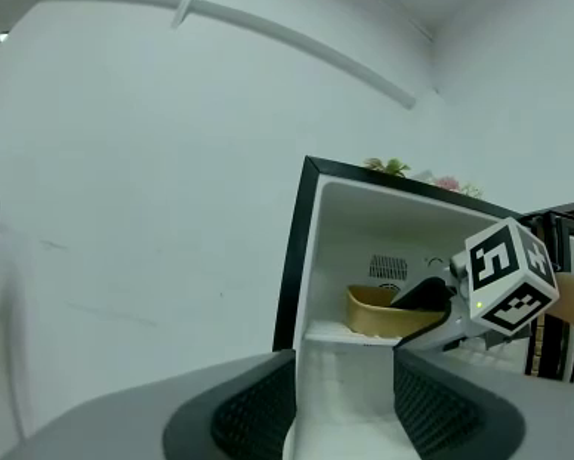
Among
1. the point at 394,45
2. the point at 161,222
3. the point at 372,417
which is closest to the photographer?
the point at 372,417

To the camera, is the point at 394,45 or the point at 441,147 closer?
the point at 441,147

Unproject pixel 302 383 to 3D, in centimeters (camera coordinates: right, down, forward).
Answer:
(1.7, 30.6, 39.0)

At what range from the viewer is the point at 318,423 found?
0.337 metres

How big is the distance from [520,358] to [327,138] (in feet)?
2.961

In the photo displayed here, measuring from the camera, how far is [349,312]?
315 mm

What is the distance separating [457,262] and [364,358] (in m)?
0.315

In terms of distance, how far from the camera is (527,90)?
20.11 inches

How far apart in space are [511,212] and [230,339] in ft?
2.448

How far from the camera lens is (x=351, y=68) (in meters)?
0.949

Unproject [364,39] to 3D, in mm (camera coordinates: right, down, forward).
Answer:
(354, -1056, 969)

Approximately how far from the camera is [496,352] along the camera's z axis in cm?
24.6

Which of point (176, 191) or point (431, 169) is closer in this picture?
point (176, 191)

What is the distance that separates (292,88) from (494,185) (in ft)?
3.066

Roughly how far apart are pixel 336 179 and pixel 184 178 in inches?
23.27

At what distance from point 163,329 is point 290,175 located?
0.628m

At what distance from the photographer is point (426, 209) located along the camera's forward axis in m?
0.270

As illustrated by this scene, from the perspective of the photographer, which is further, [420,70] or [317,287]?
[420,70]

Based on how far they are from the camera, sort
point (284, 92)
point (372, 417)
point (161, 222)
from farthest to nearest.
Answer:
point (284, 92)
point (161, 222)
point (372, 417)

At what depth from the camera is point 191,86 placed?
749 mm

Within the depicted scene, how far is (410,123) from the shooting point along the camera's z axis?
1.009m

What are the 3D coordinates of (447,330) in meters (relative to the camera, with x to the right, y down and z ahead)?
(0.168, 0.110, 0.184)

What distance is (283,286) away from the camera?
0.785 feet
